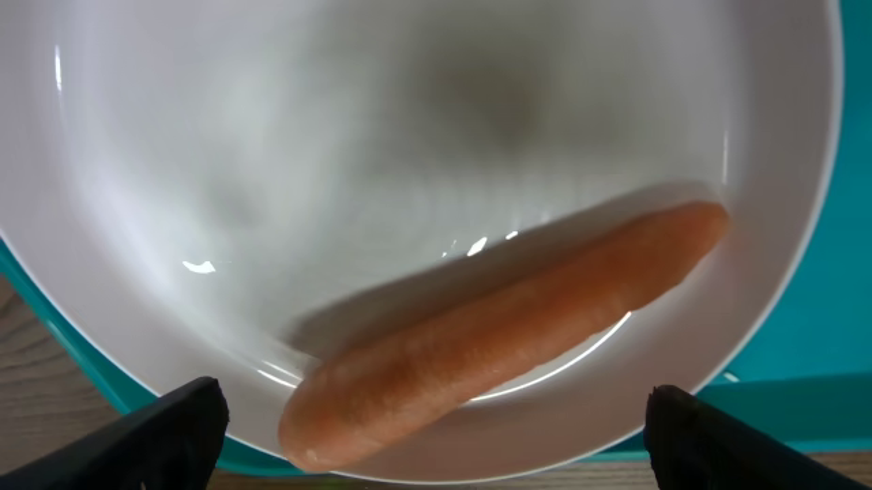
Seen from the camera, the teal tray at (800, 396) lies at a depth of 128 millimeters.
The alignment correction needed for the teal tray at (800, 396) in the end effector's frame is 107 millimeters right and 24 millimeters down.
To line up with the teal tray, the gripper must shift right.
